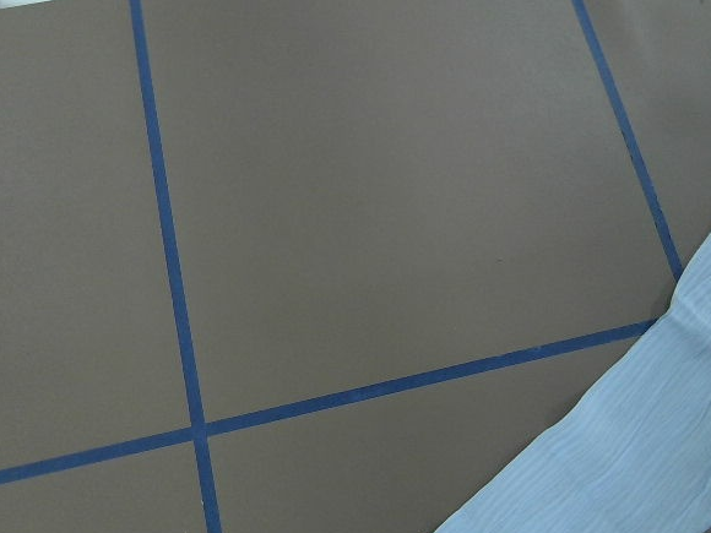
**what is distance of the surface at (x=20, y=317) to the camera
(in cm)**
44.8 centimeters

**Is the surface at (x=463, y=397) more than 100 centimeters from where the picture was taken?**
no

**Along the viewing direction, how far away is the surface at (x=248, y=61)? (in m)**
0.512 meters

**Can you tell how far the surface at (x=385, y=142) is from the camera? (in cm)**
49.3 centimeters

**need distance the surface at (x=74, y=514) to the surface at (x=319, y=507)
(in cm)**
17.6 centimeters

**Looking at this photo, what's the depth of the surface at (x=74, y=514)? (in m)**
0.410 meters

